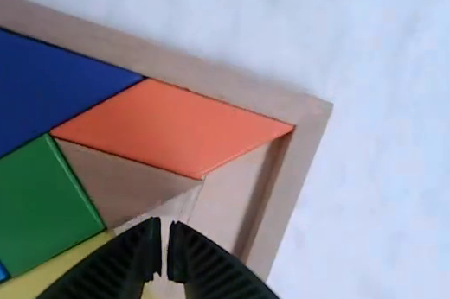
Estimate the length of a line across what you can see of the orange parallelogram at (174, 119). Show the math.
True size ≈ 2.6 cm
Edge pixels: (160, 168), (184, 90)
Size in the image = √((184 - 160)² + (168 - 90)²) = 82 px
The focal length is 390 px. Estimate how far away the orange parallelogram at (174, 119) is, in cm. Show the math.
Distance from the camera = focal length × true size / size in the image = 390 × 2.6 / 82 = 12.4 cm
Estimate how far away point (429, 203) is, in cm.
14.4
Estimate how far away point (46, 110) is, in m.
0.123
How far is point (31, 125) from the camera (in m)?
0.123
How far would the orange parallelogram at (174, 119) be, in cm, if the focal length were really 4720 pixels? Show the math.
Distance from the camera = focal length × true size / size in the image = 4720 × 2.6 / 82 = 149.7 cm
